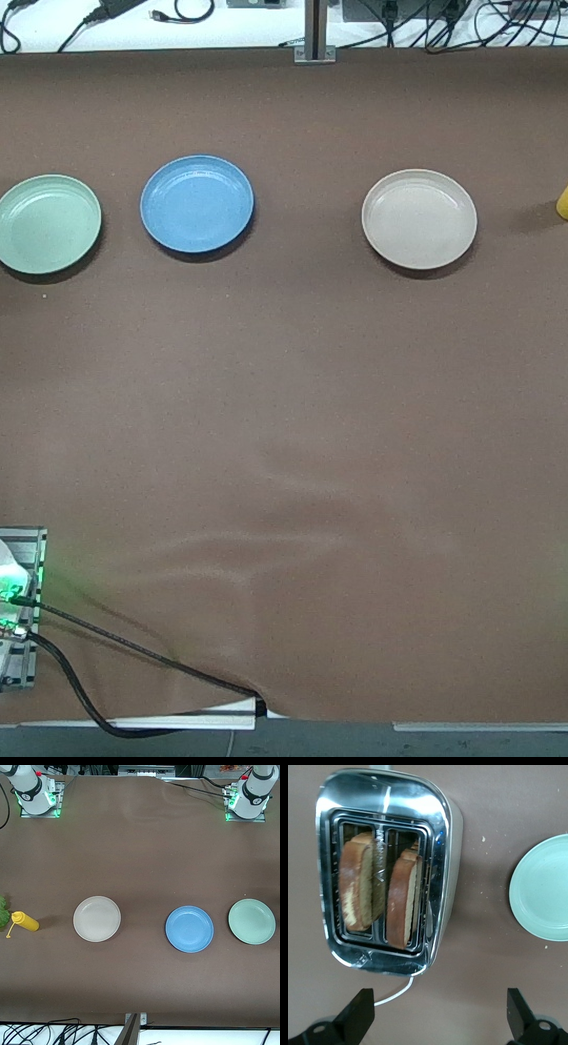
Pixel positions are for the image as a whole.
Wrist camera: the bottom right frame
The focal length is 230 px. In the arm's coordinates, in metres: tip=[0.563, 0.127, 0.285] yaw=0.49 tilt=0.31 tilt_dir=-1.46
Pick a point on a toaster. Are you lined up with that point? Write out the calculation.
Toaster: at (384, 870)
Spot straight below the gripper: (467, 883)
Error right in the image ≈ -0.084 m
Error up in the image ≈ 0.064 m
Image right, in the arm's axes = (cos(yaw), sin(yaw)) = (cos(0.49), sin(0.49)) = (0.882, 0.471)
Image up, in the arm's axes = (-sin(yaw), cos(yaw)) = (-0.471, 0.882)
Move = error right × image right + error up × image up = -0.084 × (0.882, 0.471) + 0.064 × (-0.471, 0.882) = (-0.104, 0.017) m
Target = tip + move = (0.563, 0.127) + (-0.104, 0.017) = (0.459, 0.144) m
Distance to move = √((-0.104)² + 0.017²) = 0.105 m
Lined up (within 0.02 m)? 0.105 ≥ 0.02, so no
